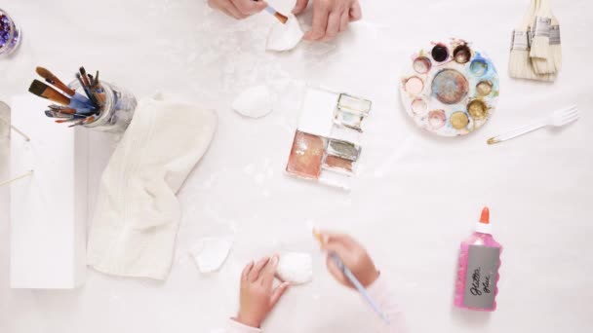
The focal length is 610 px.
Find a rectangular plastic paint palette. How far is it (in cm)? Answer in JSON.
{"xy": [328, 137], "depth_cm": 102.7}
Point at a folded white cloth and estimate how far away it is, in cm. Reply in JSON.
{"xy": [147, 188], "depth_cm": 100.3}
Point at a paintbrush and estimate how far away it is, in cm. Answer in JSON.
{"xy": [352, 278], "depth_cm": 90.8}
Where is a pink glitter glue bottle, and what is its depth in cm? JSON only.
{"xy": [479, 269], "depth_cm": 99.9}
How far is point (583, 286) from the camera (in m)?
1.030
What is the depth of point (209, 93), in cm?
104.4
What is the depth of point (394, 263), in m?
1.031
